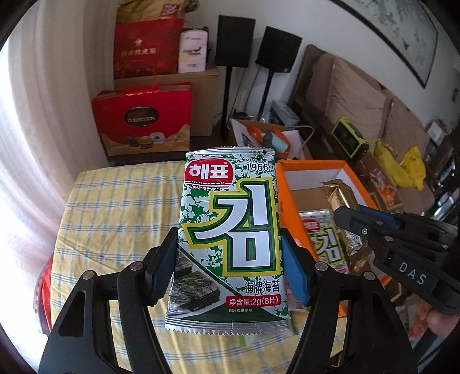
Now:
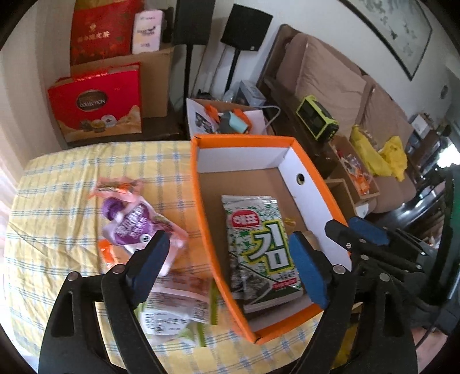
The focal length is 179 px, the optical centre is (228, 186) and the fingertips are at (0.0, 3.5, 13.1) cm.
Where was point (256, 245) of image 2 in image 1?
[319, 244]
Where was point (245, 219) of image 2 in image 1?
[311, 225]
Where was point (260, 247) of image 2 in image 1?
[322, 246]
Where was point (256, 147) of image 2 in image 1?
[316, 170]
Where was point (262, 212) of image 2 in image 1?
[321, 220]
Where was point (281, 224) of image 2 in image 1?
[334, 229]
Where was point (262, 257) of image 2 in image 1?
[323, 253]
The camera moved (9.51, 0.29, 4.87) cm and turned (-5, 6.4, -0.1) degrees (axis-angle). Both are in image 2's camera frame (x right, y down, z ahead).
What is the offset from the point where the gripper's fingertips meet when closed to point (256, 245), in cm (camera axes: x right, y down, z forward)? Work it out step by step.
Match in image 1: (319, 244)
Lens distortion: too large to triangulate
Estimated depth ≈ 21.1 cm
Right of the camera ≈ 3.6 cm
Down from the camera ≈ 7.3 cm
From the fingertips = (right, down, depth) − fingertips = (3.6, 7.3, 21.1) − (0.0, 3.5, 13.1) = (3.6, 3.8, 8.0) cm
Is that point where the fingertips would close? no
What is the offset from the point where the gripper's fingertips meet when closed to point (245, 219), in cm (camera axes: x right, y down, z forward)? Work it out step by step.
Match in image 1: (311, 225)
Lens distortion: too large to triangulate
Estimated depth ≈ 23.0 cm
Right of the camera = (x − centre x) × depth / focal length = (245 − 228) × 23.0 / 179 = 2.2 cm
Down from the camera = (y − centre y) × depth / focal length = (219 − 186) × 23.0 / 179 = 4.2 cm
From the fingertips = (right, down, depth) − fingertips = (2.2, 4.2, 23.0) − (0.0, 3.5, 13.1) = (2.2, 0.7, 9.9) cm
Is that point where the fingertips would close? no
